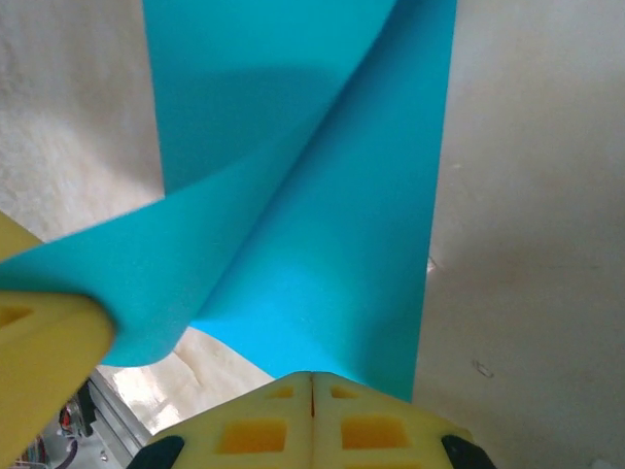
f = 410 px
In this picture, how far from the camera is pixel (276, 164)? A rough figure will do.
9 centimetres
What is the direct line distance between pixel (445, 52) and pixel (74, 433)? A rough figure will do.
46 centimetres
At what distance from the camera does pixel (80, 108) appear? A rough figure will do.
18 centimetres
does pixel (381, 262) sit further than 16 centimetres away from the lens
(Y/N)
N
